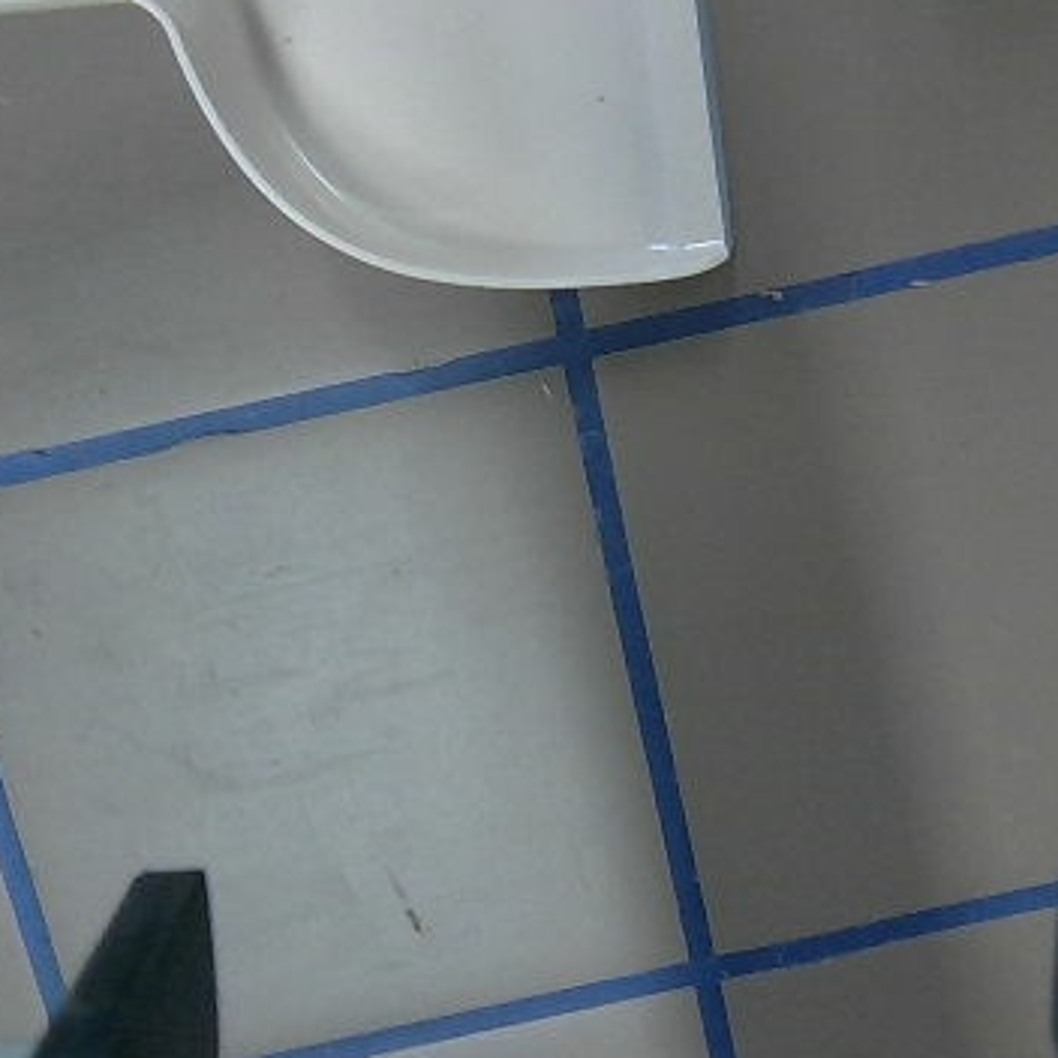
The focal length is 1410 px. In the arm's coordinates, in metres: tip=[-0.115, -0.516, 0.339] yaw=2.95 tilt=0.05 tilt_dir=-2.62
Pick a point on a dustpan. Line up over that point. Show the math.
Dustpan: at (431, 19)
Where the gripper would land: (551, 480)
Error right in the picture ≈ -0.037 m
Error up in the picture ≈ 0.154 m
Picture right, in the arm's axes = (cos(yaw), sin(yaw)) = (cos(2.95), sin(2.95)) = (-0.982, 0.190)
Picture up, in the arm's axes = (-sin(yaw), cos(yaw)) = (-0.190, -0.982)
Move = error right × picture right + error up × picture up = -0.037 × (-0.982, 0.190) + 0.154 × (-0.190, -0.982) = (0.007, -0.158) m
Goal = tip + move = (-0.115, -0.516) + (0.007, -0.158) = (-0.108, -0.674) m
Length of the move = √(0.007² + (-0.158)²) = 0.158 m
Lined up before moving (within 0.02 m)? 0.158 ≥ 0.02, so no
